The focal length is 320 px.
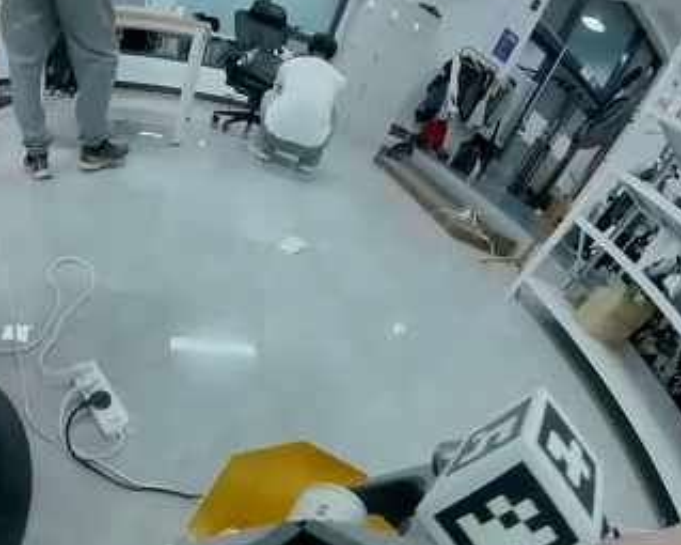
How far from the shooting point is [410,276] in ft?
5.270

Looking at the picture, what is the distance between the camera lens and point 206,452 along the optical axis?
0.522 meters

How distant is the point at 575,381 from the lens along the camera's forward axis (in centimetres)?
158.2

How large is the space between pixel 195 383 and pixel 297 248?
80.0cm

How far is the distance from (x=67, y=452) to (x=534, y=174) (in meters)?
6.804

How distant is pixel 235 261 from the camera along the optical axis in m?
1.110

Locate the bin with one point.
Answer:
(250, 481)

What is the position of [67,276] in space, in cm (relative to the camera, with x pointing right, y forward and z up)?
(-76.0, 74.0, 3.6)

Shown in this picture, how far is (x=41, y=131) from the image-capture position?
3.575 ft

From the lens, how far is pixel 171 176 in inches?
59.93

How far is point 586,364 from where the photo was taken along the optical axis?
1.879 m

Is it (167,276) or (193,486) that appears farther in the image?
(167,276)

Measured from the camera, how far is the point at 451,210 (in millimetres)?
2767

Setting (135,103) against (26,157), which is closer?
(26,157)

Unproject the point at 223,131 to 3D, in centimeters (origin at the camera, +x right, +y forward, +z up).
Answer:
(-91.3, 258.5, 119.4)

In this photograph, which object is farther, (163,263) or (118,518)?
(163,263)

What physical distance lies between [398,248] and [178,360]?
4.541ft

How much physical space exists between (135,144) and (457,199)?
2576 millimetres
